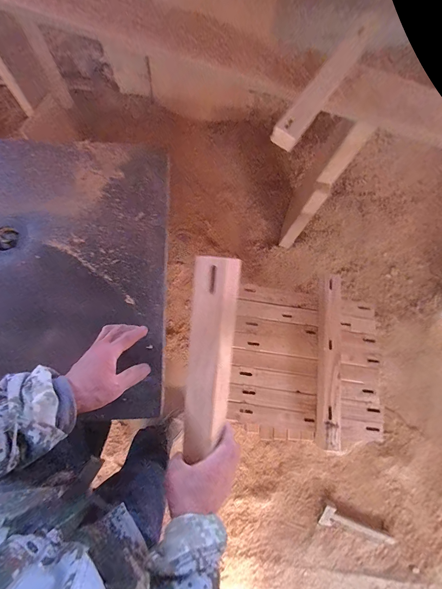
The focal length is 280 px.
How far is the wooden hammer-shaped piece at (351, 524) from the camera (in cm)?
119.0
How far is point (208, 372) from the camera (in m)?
0.405
